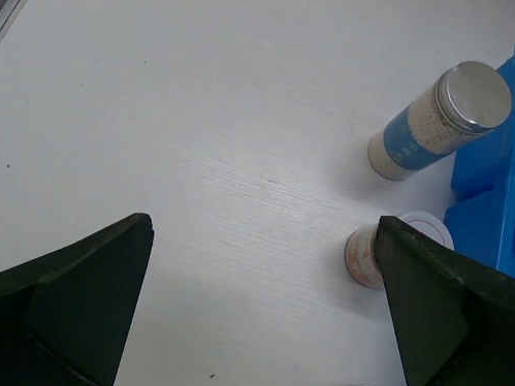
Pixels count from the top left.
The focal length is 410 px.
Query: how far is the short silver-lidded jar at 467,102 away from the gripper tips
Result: That's about 22.5 centimetres.
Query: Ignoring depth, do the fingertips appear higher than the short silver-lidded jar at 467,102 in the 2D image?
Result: No.
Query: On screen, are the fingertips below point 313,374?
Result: No.
